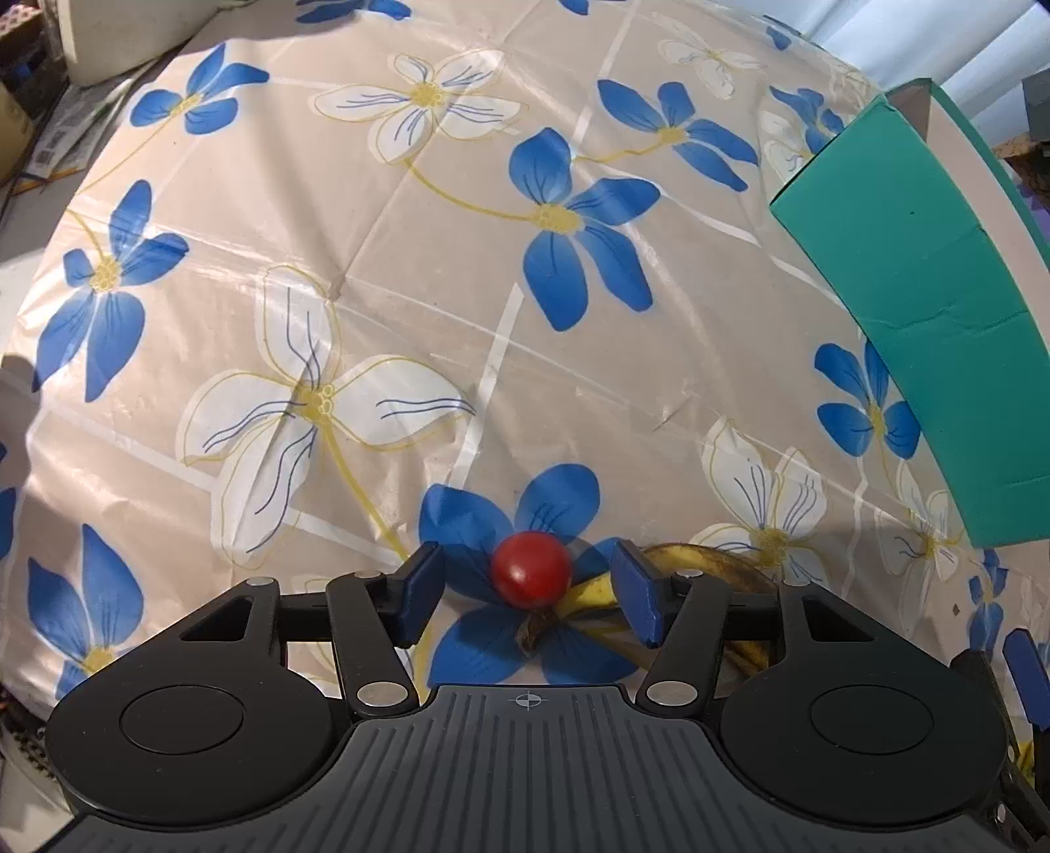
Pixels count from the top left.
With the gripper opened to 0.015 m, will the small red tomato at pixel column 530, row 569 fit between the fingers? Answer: no
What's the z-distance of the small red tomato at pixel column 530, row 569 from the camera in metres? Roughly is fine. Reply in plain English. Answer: Roughly 0.15 m.
